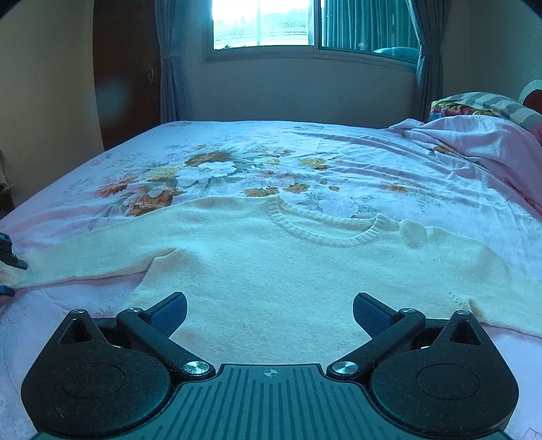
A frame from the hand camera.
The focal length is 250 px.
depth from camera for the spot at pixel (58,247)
12.6 in
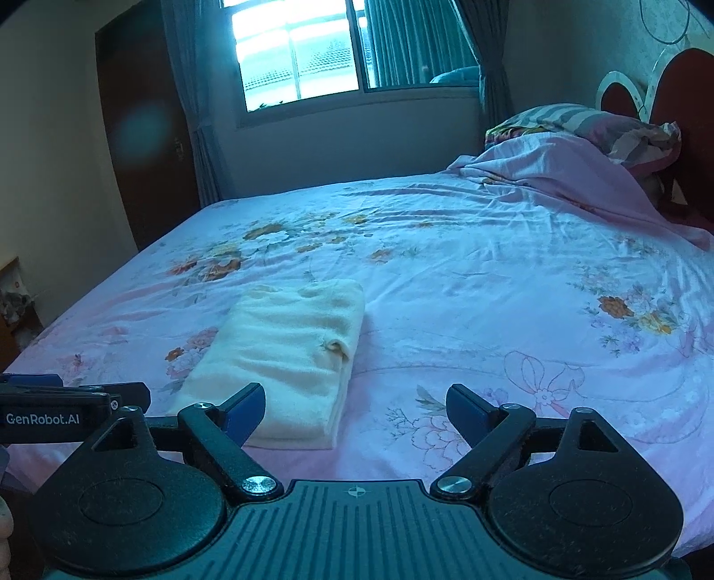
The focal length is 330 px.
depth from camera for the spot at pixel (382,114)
73.3 in
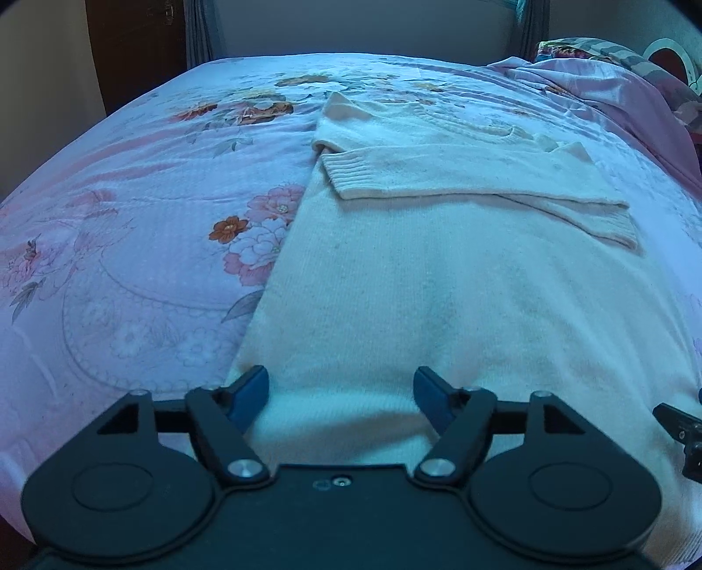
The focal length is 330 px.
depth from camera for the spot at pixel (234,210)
10.2 in
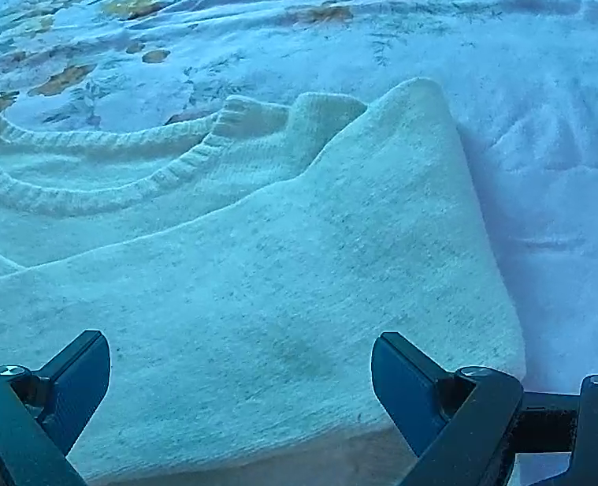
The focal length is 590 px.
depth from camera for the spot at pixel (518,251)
9.0 in
